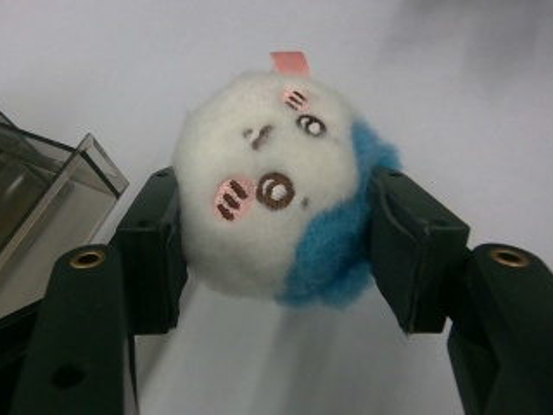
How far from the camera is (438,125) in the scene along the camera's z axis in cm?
17.2

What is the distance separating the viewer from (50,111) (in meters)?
0.214

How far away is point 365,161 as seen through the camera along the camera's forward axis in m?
0.101

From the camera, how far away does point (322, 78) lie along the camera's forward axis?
0.645 feet

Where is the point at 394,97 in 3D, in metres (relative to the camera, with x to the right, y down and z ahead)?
(0.056, -0.053, 0.184)

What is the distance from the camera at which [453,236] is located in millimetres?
75

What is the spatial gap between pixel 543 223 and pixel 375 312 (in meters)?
0.070

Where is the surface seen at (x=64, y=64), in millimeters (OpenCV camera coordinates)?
(-141, -95, 237)

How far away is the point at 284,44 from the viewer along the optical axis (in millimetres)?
215

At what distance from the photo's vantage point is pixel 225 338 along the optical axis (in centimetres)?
13.7

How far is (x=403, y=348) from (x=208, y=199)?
0.281ft

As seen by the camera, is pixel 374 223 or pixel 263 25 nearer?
pixel 374 223

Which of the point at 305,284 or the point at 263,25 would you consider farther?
the point at 263,25

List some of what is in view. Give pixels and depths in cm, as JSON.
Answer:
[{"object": "small white plush toy", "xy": [268, 185], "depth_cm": 9.2}]

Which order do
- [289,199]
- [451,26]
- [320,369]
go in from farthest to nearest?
[451,26] → [320,369] → [289,199]

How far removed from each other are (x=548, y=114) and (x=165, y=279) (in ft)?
0.574

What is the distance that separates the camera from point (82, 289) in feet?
0.206

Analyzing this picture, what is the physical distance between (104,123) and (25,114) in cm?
5.9
